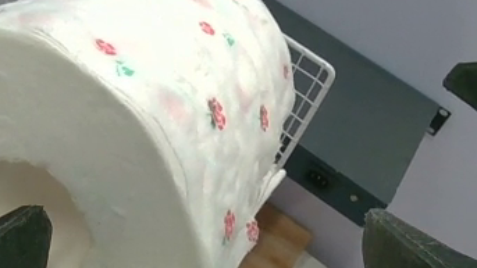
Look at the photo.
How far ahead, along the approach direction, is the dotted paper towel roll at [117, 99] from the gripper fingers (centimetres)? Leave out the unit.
0.9
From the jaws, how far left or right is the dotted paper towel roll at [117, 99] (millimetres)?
18 left
